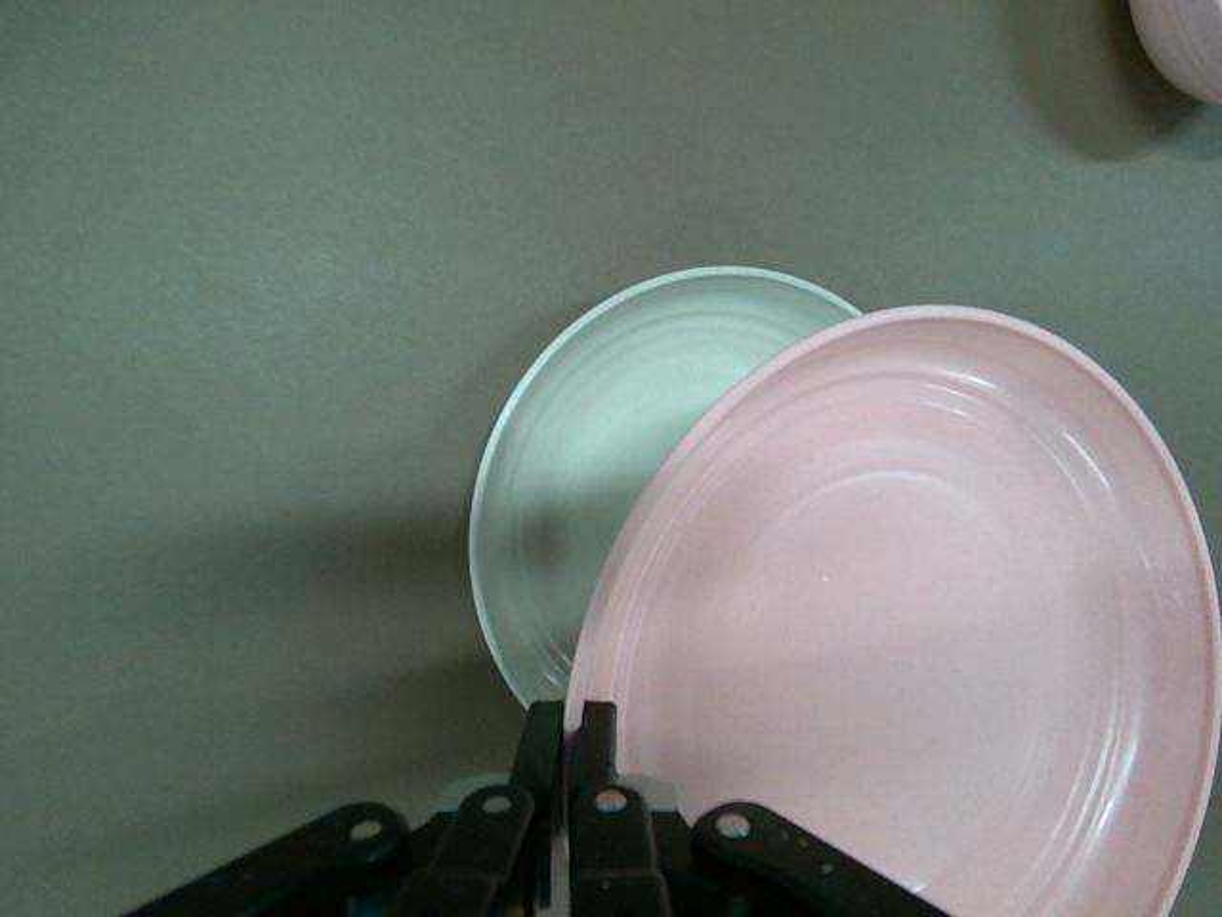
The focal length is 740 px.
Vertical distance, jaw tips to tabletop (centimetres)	11.8
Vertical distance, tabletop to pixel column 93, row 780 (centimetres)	0.0
